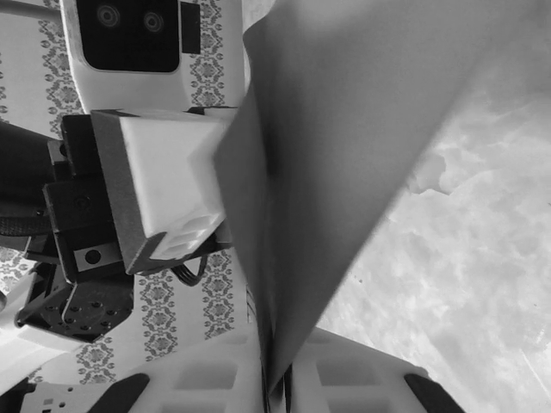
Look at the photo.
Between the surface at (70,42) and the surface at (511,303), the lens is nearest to the surface at (70,42).
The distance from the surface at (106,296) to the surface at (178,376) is 191 mm.
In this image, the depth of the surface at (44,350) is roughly 252 mm.
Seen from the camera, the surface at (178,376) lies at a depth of 65 mm.
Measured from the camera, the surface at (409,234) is 250 mm away.
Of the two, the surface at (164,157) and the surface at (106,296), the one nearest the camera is the surface at (164,157).
